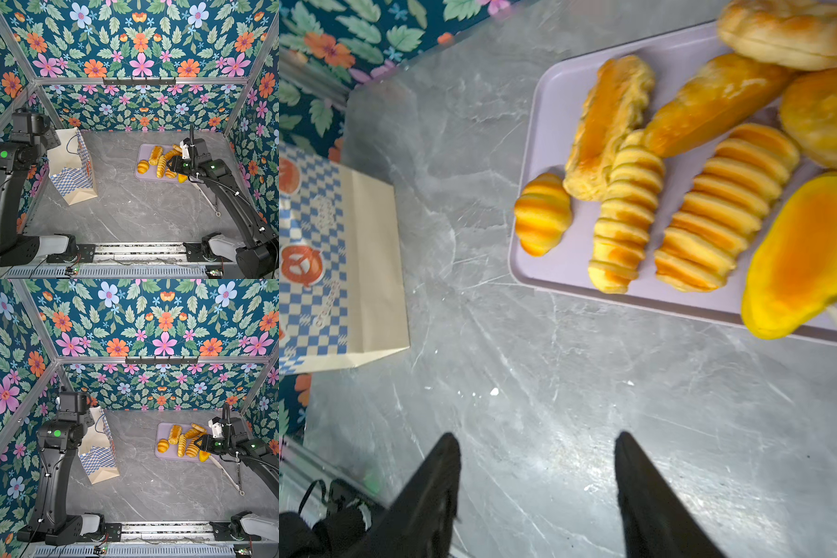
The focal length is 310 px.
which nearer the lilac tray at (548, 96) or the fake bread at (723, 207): fake bread
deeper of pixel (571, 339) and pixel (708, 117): pixel (571, 339)
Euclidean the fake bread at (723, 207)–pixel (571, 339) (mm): 195
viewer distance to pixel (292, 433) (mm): 654
